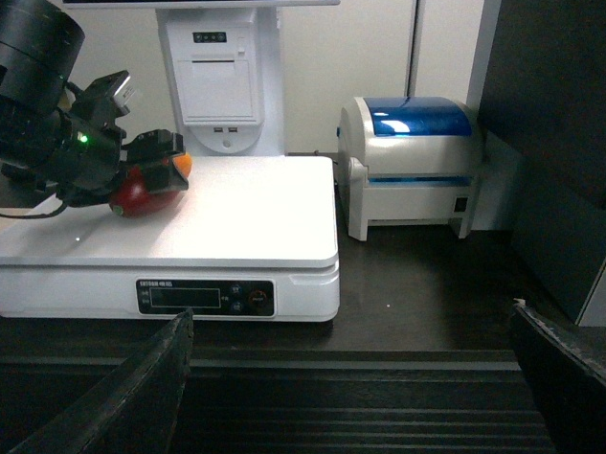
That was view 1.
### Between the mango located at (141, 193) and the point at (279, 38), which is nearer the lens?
The mango located at (141, 193).

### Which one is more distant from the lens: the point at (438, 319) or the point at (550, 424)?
The point at (438, 319).

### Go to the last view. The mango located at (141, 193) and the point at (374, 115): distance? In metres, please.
~0.298 metres.

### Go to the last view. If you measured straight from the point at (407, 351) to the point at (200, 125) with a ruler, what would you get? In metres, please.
~0.462 metres.

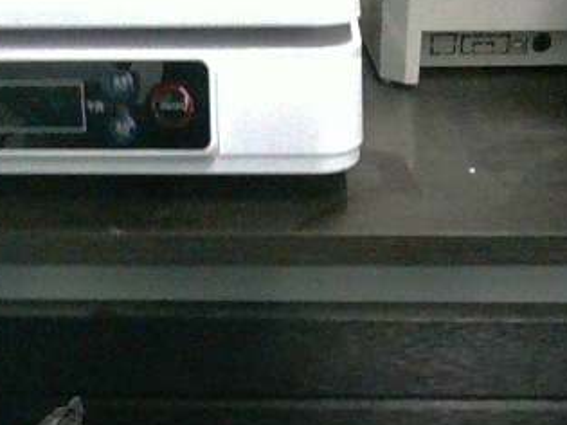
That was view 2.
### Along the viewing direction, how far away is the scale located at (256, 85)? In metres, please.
~0.302 metres.

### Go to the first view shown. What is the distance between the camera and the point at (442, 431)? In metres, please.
~0.407 metres.

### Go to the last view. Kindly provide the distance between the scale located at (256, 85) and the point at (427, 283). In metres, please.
~0.110 metres.

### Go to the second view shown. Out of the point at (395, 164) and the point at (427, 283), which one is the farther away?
The point at (395, 164).

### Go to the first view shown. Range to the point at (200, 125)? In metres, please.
~0.624 metres.

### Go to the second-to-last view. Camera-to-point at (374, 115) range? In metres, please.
~0.501 metres.

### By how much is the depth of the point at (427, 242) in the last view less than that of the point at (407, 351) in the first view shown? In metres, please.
0.065 metres.

